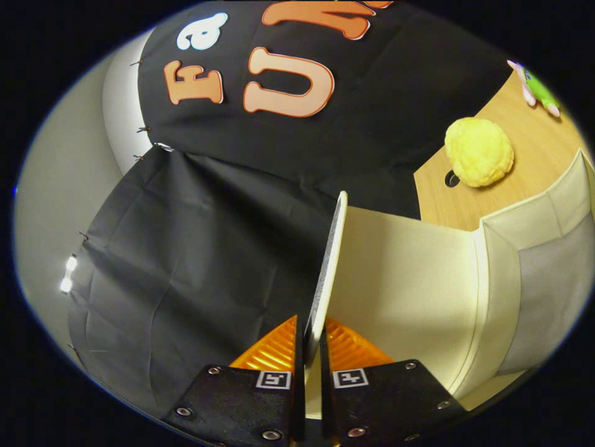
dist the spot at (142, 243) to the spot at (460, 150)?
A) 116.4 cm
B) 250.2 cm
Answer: A) 116.4 cm
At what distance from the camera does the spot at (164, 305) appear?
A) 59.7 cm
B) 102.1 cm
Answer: A) 59.7 cm
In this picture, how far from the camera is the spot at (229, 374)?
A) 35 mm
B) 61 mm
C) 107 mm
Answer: B) 61 mm
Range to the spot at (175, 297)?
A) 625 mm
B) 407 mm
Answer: A) 625 mm
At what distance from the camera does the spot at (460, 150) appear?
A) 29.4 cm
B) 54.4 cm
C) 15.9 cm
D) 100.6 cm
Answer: A) 29.4 cm
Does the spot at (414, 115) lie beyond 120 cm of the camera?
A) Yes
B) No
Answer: B) No
